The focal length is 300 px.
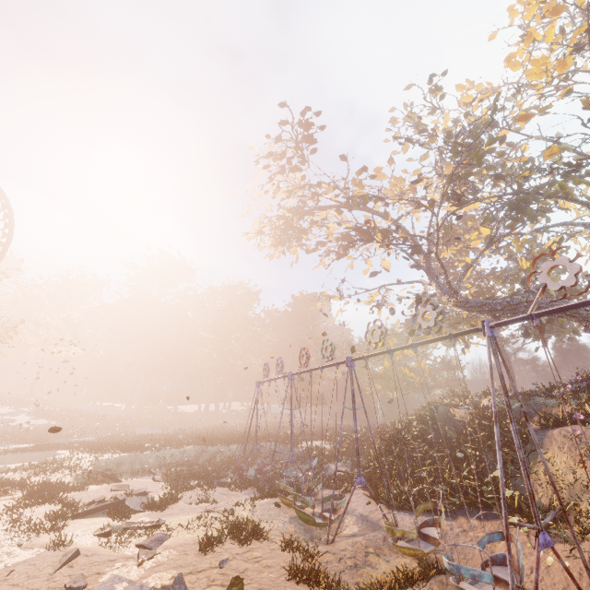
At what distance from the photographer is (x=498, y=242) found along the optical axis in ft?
77.9

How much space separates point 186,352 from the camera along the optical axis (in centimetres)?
6806

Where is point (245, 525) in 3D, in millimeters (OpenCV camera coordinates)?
(-1834, 8552, 10969)

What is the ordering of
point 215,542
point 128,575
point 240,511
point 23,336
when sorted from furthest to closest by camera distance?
1. point 23,336
2. point 240,511
3. point 215,542
4. point 128,575

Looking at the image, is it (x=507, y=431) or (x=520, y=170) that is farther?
(x=520, y=170)

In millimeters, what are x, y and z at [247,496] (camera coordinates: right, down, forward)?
(-2513, 10664, 15617)

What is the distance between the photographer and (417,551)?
28.8 ft

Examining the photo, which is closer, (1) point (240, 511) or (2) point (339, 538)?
(2) point (339, 538)

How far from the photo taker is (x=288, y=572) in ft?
25.8

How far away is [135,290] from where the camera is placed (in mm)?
77188

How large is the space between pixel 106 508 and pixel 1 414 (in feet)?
155

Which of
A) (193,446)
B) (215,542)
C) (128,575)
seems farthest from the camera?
(193,446)

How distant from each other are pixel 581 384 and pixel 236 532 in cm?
1871

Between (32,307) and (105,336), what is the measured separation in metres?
13.8

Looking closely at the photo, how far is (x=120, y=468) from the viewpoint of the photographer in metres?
21.4

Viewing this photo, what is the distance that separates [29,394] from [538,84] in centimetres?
8141

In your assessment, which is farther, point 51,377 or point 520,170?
point 51,377

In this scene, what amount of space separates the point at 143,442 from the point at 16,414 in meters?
31.8

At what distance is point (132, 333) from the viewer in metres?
65.0

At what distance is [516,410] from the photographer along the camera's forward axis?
15422 mm

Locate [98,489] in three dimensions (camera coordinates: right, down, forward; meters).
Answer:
(-11.37, 11.21, 17.05)

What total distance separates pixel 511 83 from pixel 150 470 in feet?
124

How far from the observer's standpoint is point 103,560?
8.86m
